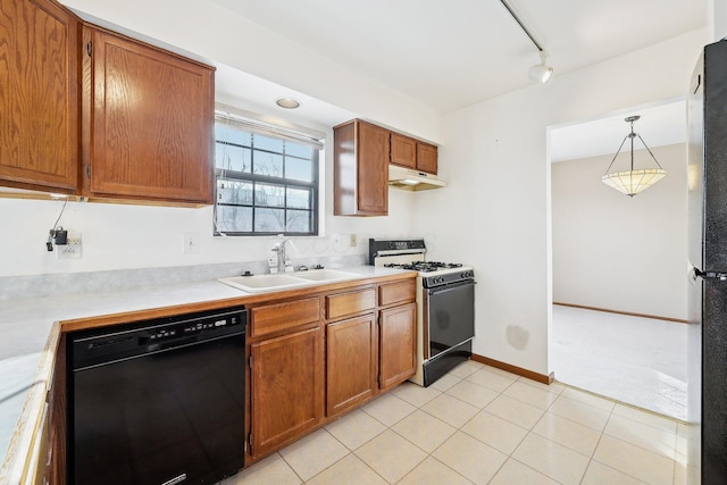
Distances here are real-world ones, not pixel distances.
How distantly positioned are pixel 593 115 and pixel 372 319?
234 cm

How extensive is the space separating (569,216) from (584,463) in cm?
468

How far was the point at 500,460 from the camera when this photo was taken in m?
1.78

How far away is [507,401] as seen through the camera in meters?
2.40

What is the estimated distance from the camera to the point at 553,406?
2.34 m

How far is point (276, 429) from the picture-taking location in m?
1.78

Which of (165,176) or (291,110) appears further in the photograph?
(291,110)

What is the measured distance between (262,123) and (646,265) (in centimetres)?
568

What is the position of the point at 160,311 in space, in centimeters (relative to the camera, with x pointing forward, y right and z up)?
(136, -88, -30)

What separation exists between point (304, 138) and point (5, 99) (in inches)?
68.5

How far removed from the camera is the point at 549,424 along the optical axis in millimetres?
2115

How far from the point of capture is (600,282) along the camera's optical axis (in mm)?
5125

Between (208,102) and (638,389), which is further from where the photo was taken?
(638,389)

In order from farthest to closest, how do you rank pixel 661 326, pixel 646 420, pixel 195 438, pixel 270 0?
pixel 661 326, pixel 646 420, pixel 270 0, pixel 195 438

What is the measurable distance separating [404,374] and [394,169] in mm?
1797

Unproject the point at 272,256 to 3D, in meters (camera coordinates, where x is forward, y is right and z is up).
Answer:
(2.42, -0.71, -0.11)

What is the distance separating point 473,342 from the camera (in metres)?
3.16

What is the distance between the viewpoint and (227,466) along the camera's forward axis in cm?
157

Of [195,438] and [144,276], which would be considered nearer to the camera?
[195,438]

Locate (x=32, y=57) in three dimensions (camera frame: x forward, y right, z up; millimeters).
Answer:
(1257, -1334, 746)

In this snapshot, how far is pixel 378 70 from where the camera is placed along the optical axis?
2.52 m

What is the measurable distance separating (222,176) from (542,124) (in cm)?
267

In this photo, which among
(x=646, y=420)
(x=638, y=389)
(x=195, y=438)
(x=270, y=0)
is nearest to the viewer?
(x=195, y=438)
